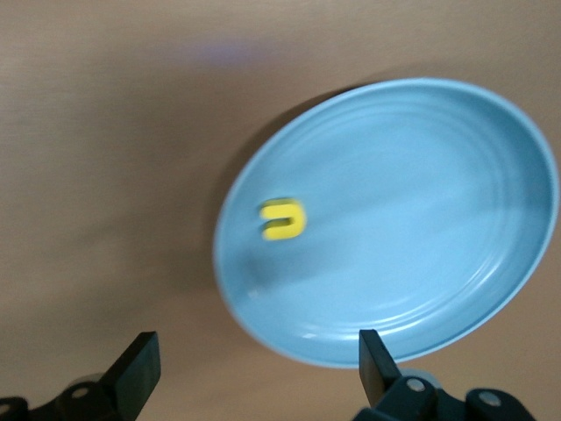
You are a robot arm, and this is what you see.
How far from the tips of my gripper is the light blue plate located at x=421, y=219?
About 12.3 centimetres
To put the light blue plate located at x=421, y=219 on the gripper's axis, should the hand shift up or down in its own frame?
Up
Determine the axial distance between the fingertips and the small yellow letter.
About 4.5 centimetres
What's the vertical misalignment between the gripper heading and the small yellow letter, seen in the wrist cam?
5.0 centimetres up
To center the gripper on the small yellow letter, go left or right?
Right
